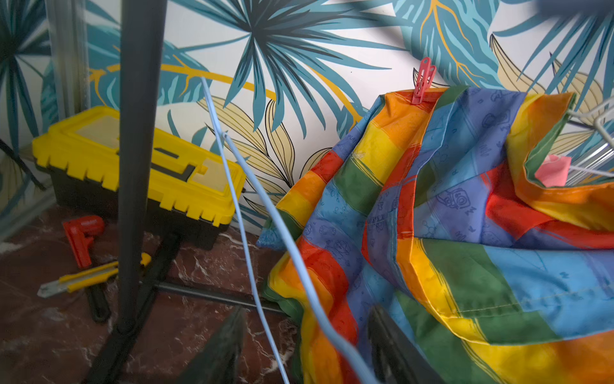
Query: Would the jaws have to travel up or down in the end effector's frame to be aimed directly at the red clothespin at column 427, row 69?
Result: up
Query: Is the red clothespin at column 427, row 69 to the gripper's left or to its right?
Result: right
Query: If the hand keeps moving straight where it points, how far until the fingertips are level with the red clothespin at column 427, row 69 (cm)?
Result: 26.5
